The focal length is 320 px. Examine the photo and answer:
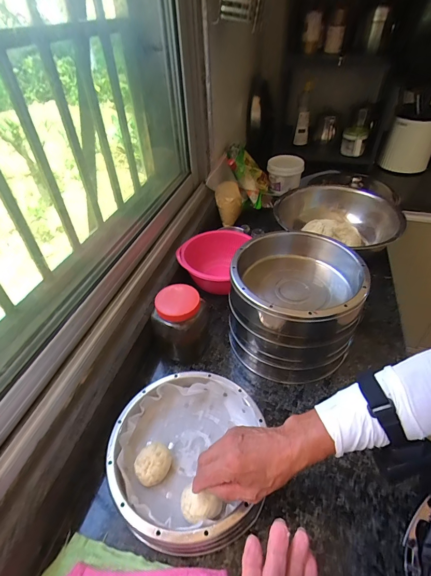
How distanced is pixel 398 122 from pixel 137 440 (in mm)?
1320

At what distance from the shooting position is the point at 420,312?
4.555ft

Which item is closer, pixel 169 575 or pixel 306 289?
pixel 169 575

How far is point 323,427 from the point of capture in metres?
0.373

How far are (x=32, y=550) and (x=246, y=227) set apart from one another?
2.564 ft

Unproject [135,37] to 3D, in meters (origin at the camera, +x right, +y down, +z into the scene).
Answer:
(-0.192, -0.600, 0.761)

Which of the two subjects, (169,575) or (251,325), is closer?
(169,575)

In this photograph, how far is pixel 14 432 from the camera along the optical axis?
0.425 metres

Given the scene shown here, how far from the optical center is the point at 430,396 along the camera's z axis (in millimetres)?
338

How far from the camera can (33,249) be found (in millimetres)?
625

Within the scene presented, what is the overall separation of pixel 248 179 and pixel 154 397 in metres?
0.807

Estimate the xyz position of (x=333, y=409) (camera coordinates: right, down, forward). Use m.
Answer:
(0.141, 0.145, 0.381)

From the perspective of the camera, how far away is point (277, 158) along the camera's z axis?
1.113 meters

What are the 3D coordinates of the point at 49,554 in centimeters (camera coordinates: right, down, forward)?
(-22.1, 35.4, 42.2)

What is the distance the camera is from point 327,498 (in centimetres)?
46.0

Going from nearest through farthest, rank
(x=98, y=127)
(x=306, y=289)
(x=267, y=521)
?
(x=267, y=521), (x=306, y=289), (x=98, y=127)

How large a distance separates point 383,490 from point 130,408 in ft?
1.304

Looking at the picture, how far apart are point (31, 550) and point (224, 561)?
0.242 meters

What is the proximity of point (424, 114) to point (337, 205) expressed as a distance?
72.7cm

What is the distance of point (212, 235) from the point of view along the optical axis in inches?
32.05

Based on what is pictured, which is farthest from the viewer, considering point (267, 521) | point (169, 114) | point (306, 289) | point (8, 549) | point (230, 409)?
point (169, 114)

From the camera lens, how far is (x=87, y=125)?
750 millimetres

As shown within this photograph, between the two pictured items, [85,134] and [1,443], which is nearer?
[1,443]
